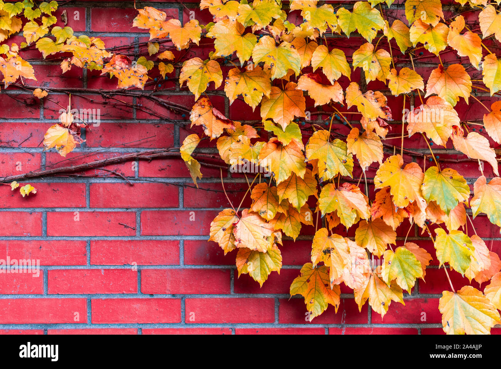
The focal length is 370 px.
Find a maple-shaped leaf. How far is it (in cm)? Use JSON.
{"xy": [316, 289], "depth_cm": 85.0}
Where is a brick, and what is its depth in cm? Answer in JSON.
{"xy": [135, 310], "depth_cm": 90.1}
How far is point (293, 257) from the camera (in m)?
0.907
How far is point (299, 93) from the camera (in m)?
0.805
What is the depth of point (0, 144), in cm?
89.1
